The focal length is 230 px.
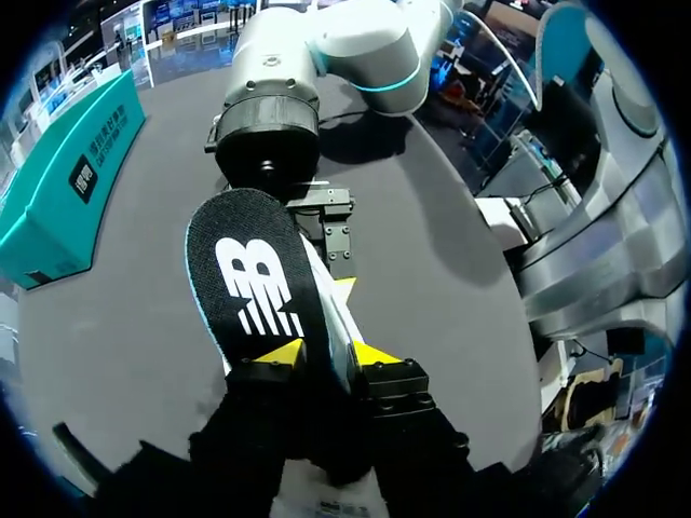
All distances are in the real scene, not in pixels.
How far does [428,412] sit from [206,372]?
0.198 m

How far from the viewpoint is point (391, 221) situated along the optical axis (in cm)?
28.2

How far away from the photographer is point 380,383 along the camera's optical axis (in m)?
0.075

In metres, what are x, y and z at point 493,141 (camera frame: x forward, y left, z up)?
(1.599, -1.493, 1.114)

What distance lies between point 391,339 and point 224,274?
17.9 cm

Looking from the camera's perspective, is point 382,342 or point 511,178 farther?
point 511,178

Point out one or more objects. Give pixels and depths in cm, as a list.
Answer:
- insole (254,280): 11.0 cm

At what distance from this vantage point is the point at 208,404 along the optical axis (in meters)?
0.158

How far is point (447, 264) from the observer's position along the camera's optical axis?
272 millimetres

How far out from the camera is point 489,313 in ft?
0.831

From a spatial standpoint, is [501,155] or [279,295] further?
[501,155]

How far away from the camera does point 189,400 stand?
6.04 inches

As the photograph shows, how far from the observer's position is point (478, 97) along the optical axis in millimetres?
2228

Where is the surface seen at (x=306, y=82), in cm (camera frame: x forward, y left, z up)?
(15.8, 2.8, 15.7)

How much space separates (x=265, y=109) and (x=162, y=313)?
215 mm

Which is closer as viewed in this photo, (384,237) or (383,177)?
(384,237)

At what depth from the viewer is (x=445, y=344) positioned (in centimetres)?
22.6

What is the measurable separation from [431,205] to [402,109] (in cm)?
14.4
